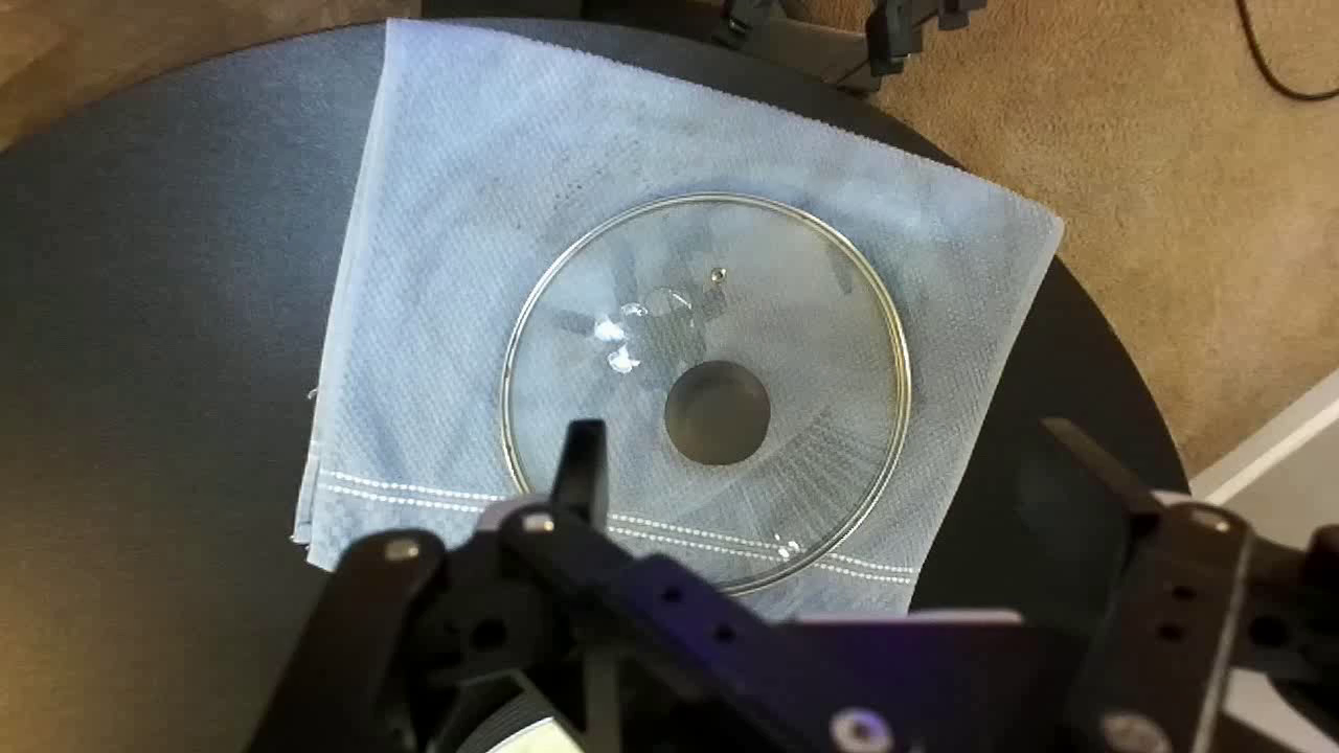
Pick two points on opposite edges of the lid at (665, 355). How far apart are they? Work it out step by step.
True span: about 26.4 cm
Endpoints: (531, 294), (894, 461)
Span in the image = sqrt((894 - 531)^2 + (461 - 294)^2) = 400 px
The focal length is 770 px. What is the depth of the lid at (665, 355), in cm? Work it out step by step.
Distance = focal length * true span / span in the image = 770 * 26.4 / 400 = 50.8 cm
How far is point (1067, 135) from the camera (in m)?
1.335
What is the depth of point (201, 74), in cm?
43.6
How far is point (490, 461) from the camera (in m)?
0.487
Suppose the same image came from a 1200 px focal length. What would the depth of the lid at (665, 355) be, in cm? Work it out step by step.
Distance = focal length * true span / span in the image = 1200 * 26.4 / 400 = 79.2 cm
